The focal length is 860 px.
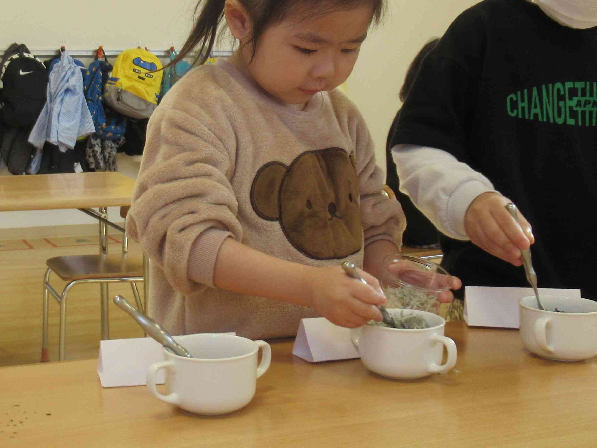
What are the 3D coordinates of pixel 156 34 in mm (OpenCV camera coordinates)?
(-891, -1189, 5283)

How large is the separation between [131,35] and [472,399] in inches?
185

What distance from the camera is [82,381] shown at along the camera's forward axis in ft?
2.83

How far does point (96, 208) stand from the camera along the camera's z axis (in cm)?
291

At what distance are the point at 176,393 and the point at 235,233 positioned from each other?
0.88 ft

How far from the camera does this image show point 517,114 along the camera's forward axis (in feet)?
4.39

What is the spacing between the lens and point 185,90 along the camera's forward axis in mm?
1109

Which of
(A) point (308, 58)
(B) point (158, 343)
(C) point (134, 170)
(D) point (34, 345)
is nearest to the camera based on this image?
(B) point (158, 343)

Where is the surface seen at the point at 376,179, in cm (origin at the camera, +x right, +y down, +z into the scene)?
(11, -7, 127)

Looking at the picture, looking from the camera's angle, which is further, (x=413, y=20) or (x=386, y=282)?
(x=413, y=20)

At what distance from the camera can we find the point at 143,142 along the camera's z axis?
4.46m

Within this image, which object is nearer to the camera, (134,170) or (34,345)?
(34,345)

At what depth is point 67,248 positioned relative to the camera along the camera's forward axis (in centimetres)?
499

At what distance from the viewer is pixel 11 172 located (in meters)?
4.78

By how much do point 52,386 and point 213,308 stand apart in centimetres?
30

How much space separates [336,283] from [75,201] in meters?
1.97

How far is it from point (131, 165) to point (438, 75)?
3.98 m

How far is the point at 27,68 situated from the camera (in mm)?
4669

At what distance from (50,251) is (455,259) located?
12.5 feet

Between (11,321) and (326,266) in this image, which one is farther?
(11,321)

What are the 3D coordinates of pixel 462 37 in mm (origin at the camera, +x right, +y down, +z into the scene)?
(250, -287, 1343)

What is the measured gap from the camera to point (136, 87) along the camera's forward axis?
492cm

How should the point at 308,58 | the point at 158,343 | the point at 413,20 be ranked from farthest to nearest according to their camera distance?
the point at 413,20 → the point at 308,58 → the point at 158,343
